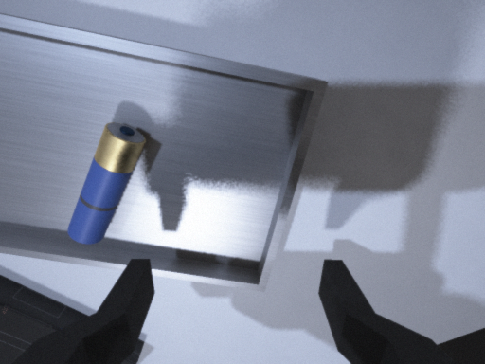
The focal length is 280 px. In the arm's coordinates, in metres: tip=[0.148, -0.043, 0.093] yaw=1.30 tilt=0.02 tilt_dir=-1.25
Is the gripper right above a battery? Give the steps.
Battery: pixel (105, 182)
Going straight down, the gripper lands at: (238, 241)
Offset right in the picture ≈ -0.048 m
Offset up in the picture ≈ 0.036 m
Picture right, in the arm's axes = (cos(yaw), sin(yaw)) = (cos(1.30), sin(1.30)) = (0.267, 0.964)
Picture up, in the arm's axes = (-sin(yaw), cos(yaw)) = (-0.964, 0.267)
Move = offset right × picture right + offset up × picture up = -0.048 × (0.267, 0.964) + 0.036 × (-0.964, 0.267) = (-0.048, -0.037) m
Goal = tip + move = (0.148, -0.043) + (-0.048, -0.037) = (0.100, -0.080) m
Length of the move = √((-0.048)² + (-0.037)²) = 0.061 m
Lined up (within 0.02 m)? 0.061 ≥ 0.02, so no
